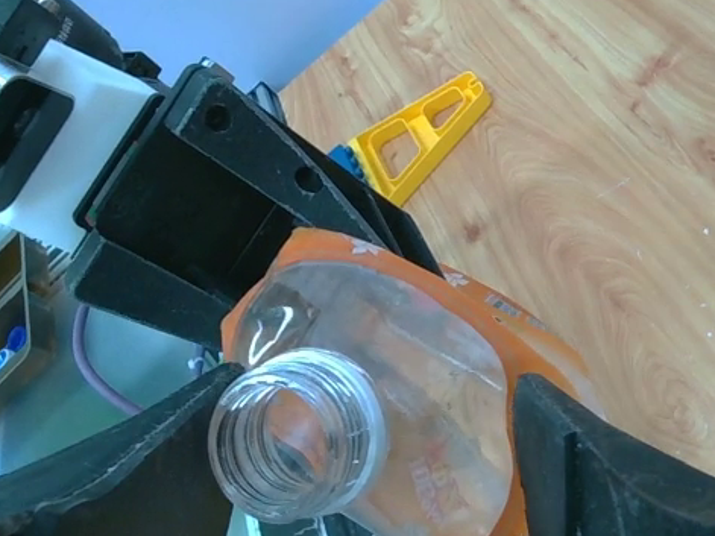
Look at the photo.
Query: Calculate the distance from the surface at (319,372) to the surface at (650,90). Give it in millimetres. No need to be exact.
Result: 405
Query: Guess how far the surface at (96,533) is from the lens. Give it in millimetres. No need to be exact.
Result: 79
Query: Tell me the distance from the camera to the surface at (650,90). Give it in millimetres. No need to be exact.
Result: 439
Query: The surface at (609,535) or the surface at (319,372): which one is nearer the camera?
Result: surface at (609,535)
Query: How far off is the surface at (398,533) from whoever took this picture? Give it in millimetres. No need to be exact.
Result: 143
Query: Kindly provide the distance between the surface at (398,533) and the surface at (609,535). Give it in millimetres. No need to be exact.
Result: 77
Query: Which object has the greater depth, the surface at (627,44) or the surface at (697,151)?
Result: surface at (627,44)
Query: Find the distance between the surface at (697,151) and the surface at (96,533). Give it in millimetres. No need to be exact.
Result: 414
